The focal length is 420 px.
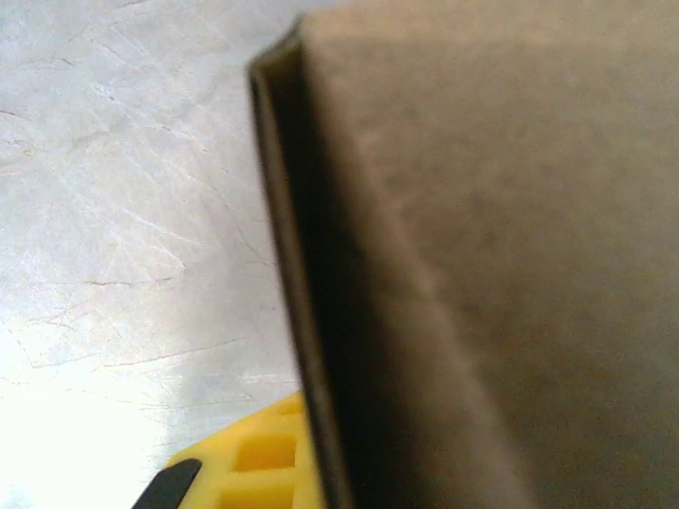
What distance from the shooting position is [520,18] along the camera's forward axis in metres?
0.254

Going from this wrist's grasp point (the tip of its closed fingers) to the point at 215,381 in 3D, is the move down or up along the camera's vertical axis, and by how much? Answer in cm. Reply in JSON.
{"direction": "down", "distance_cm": 4.6}

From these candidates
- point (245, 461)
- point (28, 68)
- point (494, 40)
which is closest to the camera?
point (245, 461)

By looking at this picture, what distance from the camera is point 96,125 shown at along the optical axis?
0.755 ft

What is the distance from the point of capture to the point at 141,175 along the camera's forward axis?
239 mm

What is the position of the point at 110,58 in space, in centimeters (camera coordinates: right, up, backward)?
(-12.1, 10.8, -22.5)

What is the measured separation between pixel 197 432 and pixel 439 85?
268mm

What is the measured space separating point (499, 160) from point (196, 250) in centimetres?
18.3

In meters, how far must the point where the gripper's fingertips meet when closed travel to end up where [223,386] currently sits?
0.198

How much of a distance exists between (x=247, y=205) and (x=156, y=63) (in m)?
0.092

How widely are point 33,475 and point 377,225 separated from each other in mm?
269

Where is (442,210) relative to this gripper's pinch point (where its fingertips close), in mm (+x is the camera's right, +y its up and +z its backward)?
(58, 60, -132)

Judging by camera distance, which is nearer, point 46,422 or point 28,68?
point 28,68

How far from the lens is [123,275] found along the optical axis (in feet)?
0.812

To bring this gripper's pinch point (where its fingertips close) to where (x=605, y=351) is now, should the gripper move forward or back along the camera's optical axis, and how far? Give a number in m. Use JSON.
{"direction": "forward", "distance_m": 0.090}

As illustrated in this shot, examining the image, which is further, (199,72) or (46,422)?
(46,422)

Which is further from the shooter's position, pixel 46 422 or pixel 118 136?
pixel 46 422

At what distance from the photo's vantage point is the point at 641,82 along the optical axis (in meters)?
0.244

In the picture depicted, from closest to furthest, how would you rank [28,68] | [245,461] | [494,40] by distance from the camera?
[245,461], [28,68], [494,40]

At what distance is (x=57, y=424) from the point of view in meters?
0.259

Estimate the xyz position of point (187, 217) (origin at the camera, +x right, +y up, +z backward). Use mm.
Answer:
(-87, 23, -247)

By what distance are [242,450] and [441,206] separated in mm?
184

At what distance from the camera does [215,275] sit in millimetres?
256

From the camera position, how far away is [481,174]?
9.02 inches

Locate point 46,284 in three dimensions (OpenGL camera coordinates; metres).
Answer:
(-0.169, -0.017, -0.242)

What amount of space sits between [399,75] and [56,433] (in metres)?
0.307

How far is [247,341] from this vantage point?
26.7 centimetres
